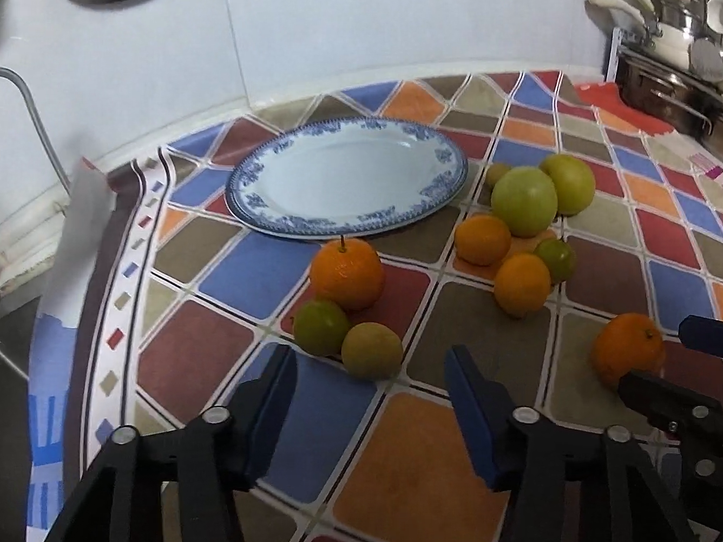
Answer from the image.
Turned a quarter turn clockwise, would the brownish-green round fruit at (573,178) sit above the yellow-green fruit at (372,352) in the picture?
no
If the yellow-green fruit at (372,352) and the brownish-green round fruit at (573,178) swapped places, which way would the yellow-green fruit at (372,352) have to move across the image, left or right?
right
